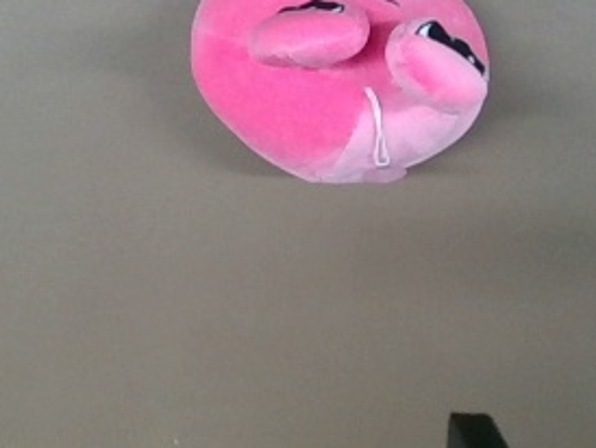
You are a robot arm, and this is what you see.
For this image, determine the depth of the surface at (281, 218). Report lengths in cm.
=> The surface at (281, 218) sits about 61.7 cm away.
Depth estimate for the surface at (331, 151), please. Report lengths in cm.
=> About 49.3 cm.
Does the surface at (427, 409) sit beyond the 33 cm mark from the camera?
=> yes
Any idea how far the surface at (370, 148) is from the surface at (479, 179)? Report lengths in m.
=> Close to 0.149 m.
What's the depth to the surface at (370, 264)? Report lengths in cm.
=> Its depth is about 62.7 cm.
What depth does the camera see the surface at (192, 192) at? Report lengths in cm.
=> It's about 61.1 cm away.
